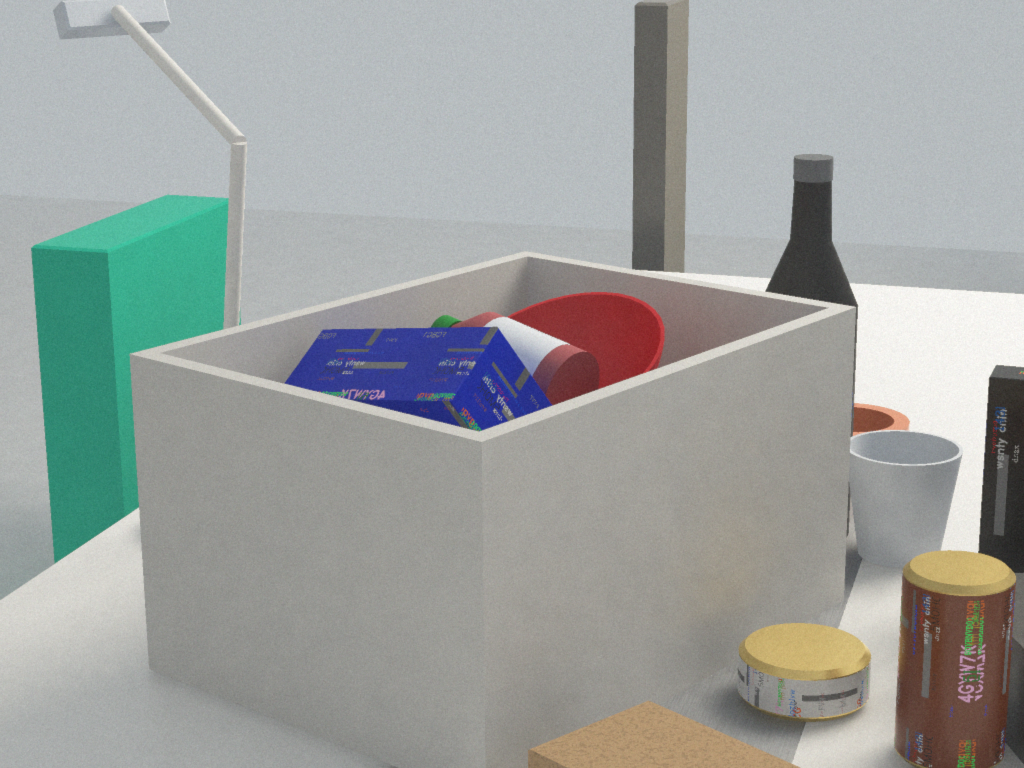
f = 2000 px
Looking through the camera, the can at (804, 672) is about 125 centimeters away.
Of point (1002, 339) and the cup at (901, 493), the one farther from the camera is point (1002, 339).
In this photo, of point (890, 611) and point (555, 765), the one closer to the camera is point (555, 765).
